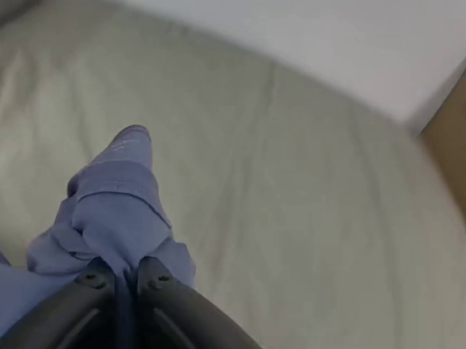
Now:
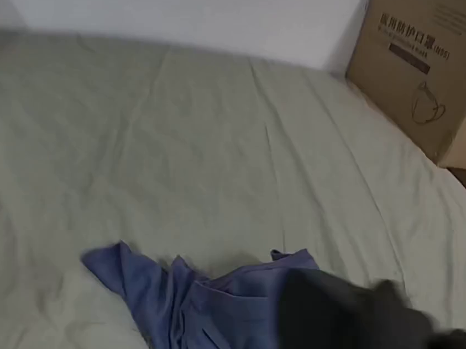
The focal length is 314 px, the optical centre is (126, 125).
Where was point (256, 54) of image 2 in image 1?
[350, 92]
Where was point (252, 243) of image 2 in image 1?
[348, 337]
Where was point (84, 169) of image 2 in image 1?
[212, 231]
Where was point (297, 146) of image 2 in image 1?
[388, 225]
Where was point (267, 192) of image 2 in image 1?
[365, 280]
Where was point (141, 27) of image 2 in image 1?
[248, 33]
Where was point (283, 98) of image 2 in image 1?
[377, 159]
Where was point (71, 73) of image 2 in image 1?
[183, 81]
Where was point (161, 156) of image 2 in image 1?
[283, 223]
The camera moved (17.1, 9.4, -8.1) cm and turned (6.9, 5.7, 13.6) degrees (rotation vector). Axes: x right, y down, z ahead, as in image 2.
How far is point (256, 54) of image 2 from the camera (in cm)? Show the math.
In image 1: (350, 92)
Lens distortion: too large to triangulate
Depth ≈ 108.9 cm
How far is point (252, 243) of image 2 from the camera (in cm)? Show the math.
In image 1: (348, 337)
Lens distortion: too large to triangulate
Depth ≈ 36.9 cm
